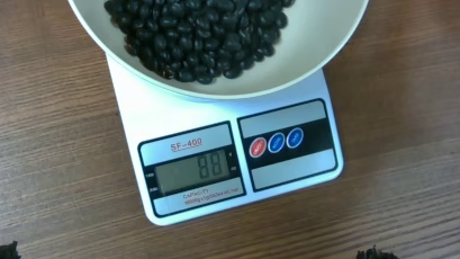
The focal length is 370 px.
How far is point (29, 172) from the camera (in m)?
0.269
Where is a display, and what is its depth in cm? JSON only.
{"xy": [200, 170], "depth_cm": 26.2}
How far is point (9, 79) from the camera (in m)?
0.273
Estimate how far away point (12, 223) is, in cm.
26.5
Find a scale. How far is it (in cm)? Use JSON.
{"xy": [225, 153], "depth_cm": 26.3}
